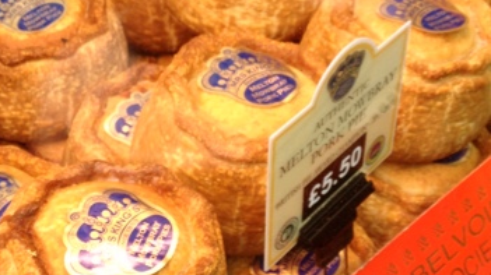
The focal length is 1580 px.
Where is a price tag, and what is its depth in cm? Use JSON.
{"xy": [333, 137], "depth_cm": 62.2}
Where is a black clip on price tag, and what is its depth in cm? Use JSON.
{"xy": [335, 221], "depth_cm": 64.7}
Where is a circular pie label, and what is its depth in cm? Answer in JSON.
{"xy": [118, 236], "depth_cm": 61.3}
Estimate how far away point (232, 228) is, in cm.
69.9
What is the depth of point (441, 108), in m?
0.74
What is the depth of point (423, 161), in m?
0.77
